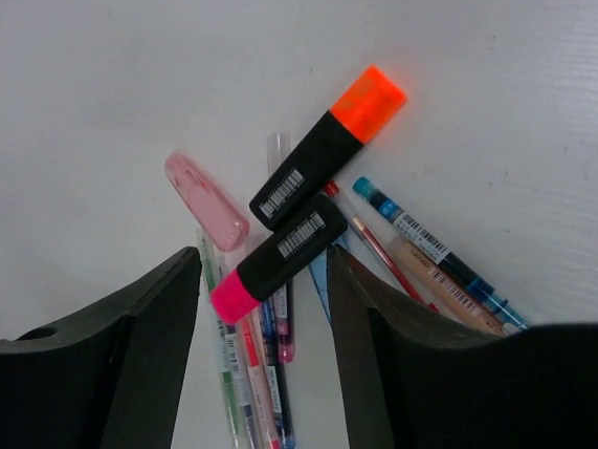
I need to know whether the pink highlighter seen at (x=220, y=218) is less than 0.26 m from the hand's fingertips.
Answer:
Yep
